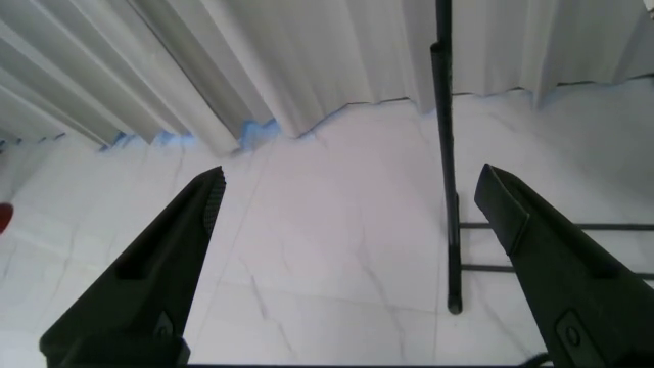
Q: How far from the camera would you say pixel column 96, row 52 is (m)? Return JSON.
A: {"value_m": 1.21}
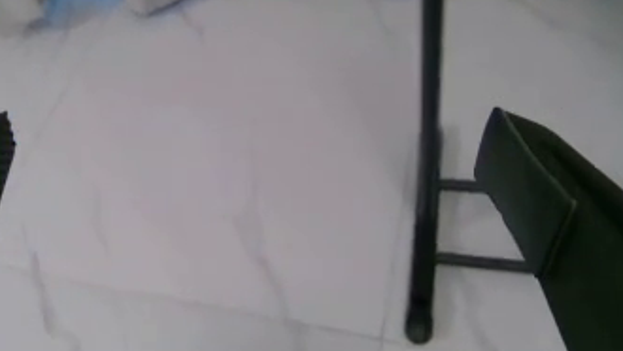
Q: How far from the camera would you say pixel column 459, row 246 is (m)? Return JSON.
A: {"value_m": 1.05}
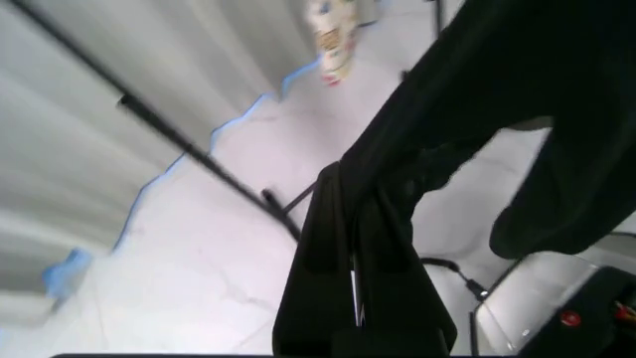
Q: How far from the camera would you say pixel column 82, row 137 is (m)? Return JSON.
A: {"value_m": 1.17}
